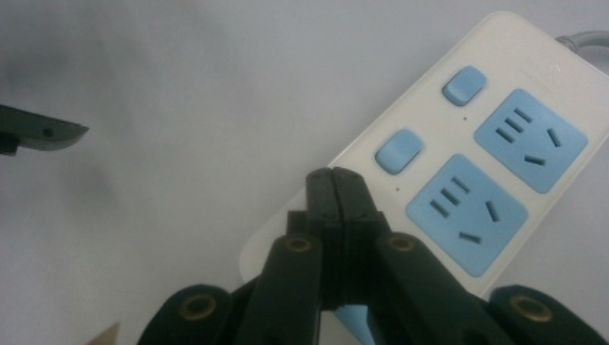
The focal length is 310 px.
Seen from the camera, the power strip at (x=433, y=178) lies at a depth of 117mm.
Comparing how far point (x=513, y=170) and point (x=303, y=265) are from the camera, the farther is point (x=513, y=170).
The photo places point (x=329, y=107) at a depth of 156mm.
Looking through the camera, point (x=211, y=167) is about 146mm away.
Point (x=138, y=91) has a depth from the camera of 157mm.
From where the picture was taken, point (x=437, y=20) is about 172mm away.
